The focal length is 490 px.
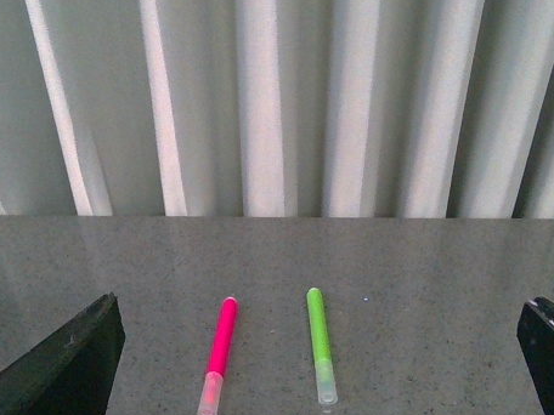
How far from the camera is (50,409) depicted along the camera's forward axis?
74 millimetres

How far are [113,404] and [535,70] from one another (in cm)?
55.9

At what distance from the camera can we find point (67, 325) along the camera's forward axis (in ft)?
0.285

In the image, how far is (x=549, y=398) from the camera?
89mm

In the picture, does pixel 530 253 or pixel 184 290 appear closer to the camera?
pixel 184 290

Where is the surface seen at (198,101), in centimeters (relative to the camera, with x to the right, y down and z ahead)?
(-9.9, -13.5, 61.0)

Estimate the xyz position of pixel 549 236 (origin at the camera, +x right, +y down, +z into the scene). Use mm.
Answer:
(355, 37, 628)

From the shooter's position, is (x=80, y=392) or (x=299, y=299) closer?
(x=80, y=392)

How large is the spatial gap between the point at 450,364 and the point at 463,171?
31.0 centimetres

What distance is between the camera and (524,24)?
21.09 inches

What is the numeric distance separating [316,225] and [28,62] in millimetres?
426

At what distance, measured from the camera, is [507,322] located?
489mm

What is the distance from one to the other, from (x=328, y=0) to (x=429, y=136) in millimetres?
207

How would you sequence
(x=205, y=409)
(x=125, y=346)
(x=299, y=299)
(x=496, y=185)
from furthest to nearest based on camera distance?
(x=496, y=185)
(x=299, y=299)
(x=125, y=346)
(x=205, y=409)

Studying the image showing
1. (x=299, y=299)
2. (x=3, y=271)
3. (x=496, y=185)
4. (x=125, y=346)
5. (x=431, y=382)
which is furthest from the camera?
(x=496, y=185)

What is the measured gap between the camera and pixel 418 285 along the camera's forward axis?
542mm

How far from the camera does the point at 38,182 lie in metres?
0.688

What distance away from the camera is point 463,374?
0.431 meters

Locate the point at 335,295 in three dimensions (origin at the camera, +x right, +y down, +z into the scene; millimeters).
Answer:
(64, 95, 526)

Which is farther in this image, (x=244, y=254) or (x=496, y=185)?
(x=496, y=185)

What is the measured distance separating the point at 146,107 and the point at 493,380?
1.634 feet

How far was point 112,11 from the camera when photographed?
0.563 metres

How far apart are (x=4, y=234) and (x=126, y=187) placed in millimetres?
168
